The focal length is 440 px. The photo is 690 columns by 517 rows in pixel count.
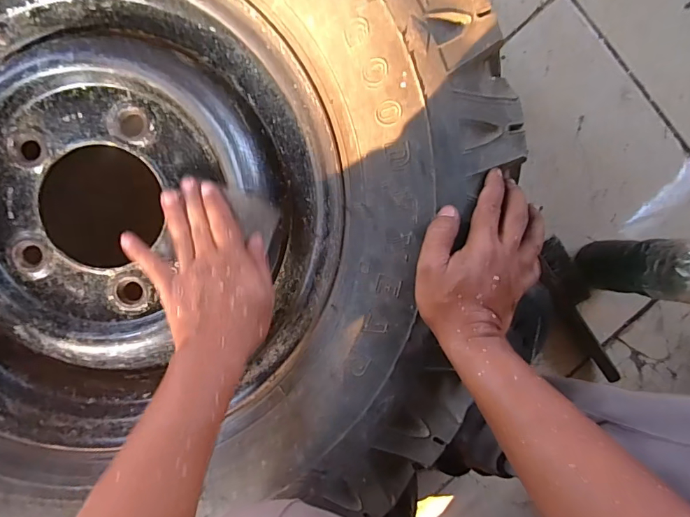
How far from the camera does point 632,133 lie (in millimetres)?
583

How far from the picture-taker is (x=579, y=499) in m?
0.250

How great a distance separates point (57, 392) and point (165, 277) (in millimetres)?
186

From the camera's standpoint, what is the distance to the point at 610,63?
1.888ft

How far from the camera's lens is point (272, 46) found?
0.411 m

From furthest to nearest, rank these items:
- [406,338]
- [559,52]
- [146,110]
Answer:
[559,52] → [146,110] → [406,338]

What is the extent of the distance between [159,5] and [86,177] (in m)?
0.243

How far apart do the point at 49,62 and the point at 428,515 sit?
26.74 inches

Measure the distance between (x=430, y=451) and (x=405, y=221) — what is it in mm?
215

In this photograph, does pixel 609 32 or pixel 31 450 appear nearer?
pixel 31 450

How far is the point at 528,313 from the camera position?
52.9cm

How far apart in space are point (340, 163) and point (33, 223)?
29.1 cm

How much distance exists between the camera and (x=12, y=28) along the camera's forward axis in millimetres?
450

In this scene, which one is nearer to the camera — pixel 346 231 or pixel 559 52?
pixel 346 231

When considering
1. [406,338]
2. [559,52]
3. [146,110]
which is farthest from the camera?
[559,52]

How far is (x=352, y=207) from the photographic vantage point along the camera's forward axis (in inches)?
15.83

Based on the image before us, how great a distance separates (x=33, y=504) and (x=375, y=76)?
1.549ft

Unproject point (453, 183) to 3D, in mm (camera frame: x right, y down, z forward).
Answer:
(94, -64, 379)

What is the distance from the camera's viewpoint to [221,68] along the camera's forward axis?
1.494 feet

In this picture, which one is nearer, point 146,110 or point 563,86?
point 146,110

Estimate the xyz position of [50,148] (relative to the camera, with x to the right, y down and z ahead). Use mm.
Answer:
(-270, -100, 434)

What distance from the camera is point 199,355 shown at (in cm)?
35.4

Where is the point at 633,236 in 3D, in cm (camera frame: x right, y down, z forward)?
(39.7, -3.0, 58.1)
